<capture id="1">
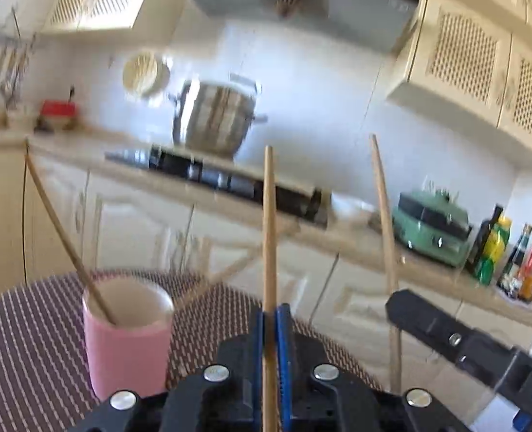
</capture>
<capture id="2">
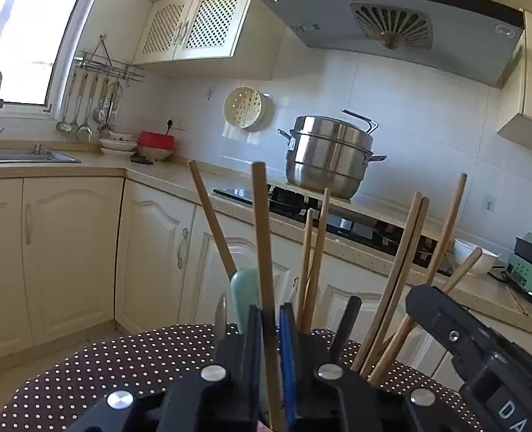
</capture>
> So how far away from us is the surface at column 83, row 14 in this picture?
Approx. 1101mm
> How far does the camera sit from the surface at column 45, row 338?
Approx. 884mm
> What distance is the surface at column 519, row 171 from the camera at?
Approx. 870mm
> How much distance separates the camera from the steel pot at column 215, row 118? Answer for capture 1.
Approx. 963mm
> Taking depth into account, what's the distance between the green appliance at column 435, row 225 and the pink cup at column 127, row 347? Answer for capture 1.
Approx. 858mm
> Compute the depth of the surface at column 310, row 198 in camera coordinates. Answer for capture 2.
Approx. 915mm
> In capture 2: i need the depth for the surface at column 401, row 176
Approx. 1128mm
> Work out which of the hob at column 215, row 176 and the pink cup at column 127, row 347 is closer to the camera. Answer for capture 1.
The pink cup
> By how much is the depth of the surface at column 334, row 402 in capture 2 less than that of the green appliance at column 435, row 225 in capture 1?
727mm
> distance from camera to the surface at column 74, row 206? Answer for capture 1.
Approx. 889mm
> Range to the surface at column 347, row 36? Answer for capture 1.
Approx. 1091mm
